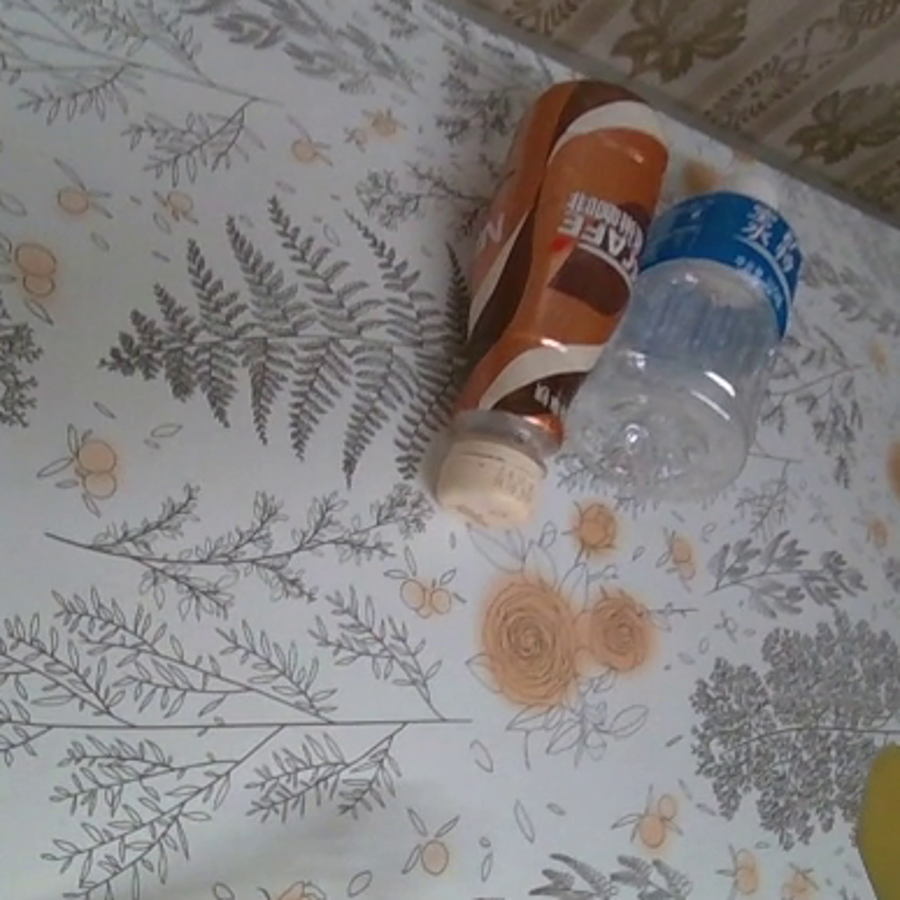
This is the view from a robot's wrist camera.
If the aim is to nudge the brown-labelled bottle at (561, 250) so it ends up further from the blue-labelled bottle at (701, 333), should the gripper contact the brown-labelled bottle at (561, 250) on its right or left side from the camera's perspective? Right
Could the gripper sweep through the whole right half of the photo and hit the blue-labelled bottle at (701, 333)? Yes
